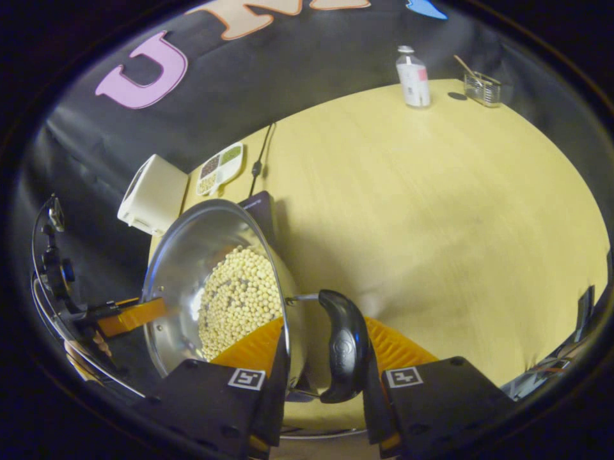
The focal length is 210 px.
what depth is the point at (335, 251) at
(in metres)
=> 0.273 metres
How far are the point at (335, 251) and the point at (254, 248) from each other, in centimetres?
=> 11.1 centimetres
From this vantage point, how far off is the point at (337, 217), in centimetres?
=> 29.6 centimetres
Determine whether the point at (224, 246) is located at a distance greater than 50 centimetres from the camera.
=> no
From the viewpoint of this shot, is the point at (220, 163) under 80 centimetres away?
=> yes
